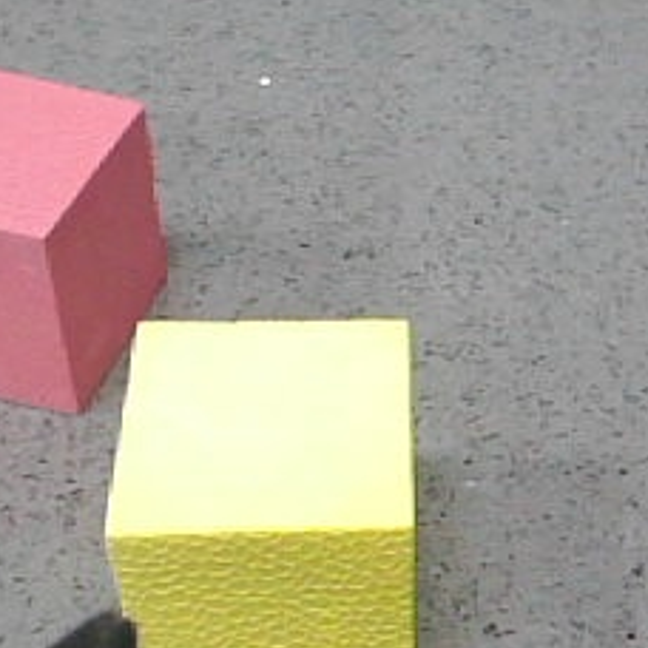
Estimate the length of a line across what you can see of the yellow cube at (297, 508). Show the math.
Real span ≈ 5.9 cm
Endpoints: (108, 513), (412, 506)
Apparent span = √((412 − 108)² + (513 − 506)²) = 304 px
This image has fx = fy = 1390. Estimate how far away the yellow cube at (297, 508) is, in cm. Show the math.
Distance from the camera = focal length × real span / apparent span = 1390 × 5.9 / 304 = 27.0 cm
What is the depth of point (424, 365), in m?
0.395
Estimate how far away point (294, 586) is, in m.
0.285
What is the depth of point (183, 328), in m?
0.310
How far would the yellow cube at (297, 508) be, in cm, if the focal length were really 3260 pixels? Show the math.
Distance from the camera = focal length × real span / apparent span = 3260 × 5.9 / 304 = 63.3 cm
